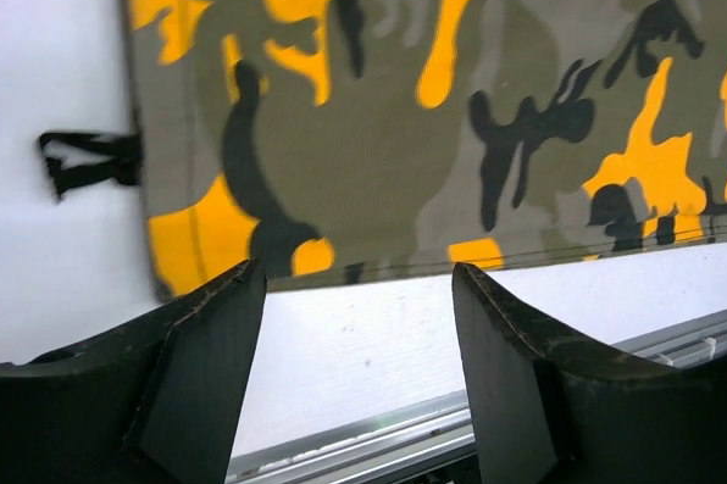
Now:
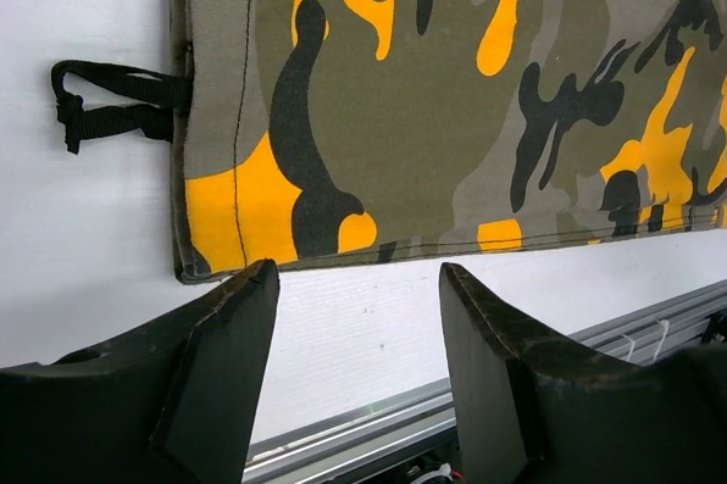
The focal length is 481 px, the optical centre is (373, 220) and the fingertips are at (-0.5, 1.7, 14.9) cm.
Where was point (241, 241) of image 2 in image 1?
[203, 268]
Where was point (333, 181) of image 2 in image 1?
[289, 212]
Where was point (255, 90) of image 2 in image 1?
[203, 141]
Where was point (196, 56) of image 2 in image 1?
[144, 120]
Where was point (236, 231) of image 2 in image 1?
[198, 259]
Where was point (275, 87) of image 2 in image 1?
[222, 136]
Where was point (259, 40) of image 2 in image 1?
[199, 101]
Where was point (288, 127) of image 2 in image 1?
[240, 169]
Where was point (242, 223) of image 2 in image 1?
[203, 252]
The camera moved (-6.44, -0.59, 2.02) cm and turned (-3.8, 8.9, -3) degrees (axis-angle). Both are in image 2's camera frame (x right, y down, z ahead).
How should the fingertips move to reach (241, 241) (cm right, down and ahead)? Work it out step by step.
Same point in image 1: (203, 268)
Lens distortion: small
Without the rotation = (203, 268) rotated by (3.8, -8.9, 3) degrees = (113, 227)
Shift in x = 113 - 241 = -128 px
Pixels from centre = 113 - 373 = -260 px
Depth = (focal length * move right - pixels from centre * move ahead) / shift = (481 * (-6.44) - (-260) * 2.02) / (-128) = (-3097.64 - (-525.2)) / (-128) = -2572.44 / (-128) = 20.1 cm
Right of the camera = (x - centre x) * depth / focal length = (241 - 373) * 20.1 / 481 = -5.5 cm
Down from the camera = (y - centre y) * depth / focal length = (241 - 220) * 20.1 / 481 = 0.9 cm
Offset = (right, down, depth) - fingertips = (-5.5, 0.9, 20.1) - (-0.5, 1.7, 14.9) = (-5.0, -0.8, 5.2) cm
Would the fingertips close on that exact spot? no
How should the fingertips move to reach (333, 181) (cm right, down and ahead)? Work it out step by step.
Same point in image 1: (289, 212)
Lens distortion: small
Without the rotation = (289, 212) rotated by (3.8, -8.9, 3) degrees = (210, 172)
Shift in x = 210 - 333 = -123 px
Pixels from centre = 210 - 373 = -163 px
Depth = (focal length * move right - pixels from centre * move ahead) / shift = (481 * (-6.44) - (-163) * 2.02) / (-123) = (-3097.64 - (-329.26)) / (-123) = -2768.38 / (-123) = 22.5 cm
Right of the camera = (x - centre x) * depth / focal length = (333 - 373) * 22.5 / 481 = -1.9 cm
Down from the camera = (y - centre y) * depth / focal length = (181 - 220) * 22.5 / 481 = -1.8 cm
Offset = (right, down, depth) - fingertips = (-1.9, -1.8, 22.5) - (-0.5, 1.7, 14.9) = (-1.4, -3.5, 7.6) cm
Would the fingertips close on that exact spot? no
